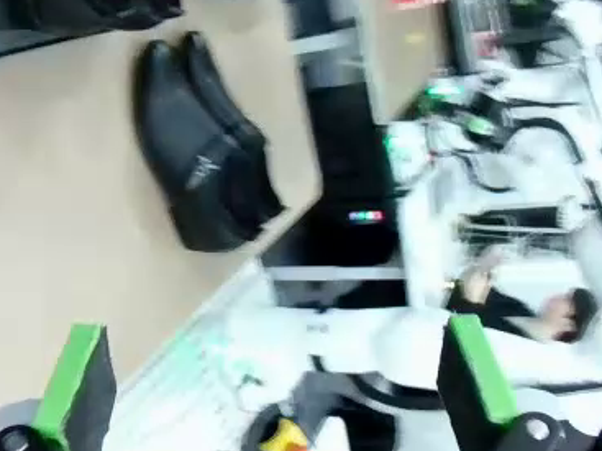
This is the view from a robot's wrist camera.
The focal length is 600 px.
- Depth of point (369, 58) minus depth of the table at (109, 202), in meters? Round it.
- 1.2 m.
- Estimate the distance between the camera and point (419, 135). In meters, please. Round it.
- Approximately 2.1 m.
- I need the actual distance from point (419, 135) to the table at (109, 202), not the on-screen one. In meters, please. Round it.
- Roughly 1.6 m in a straight line.
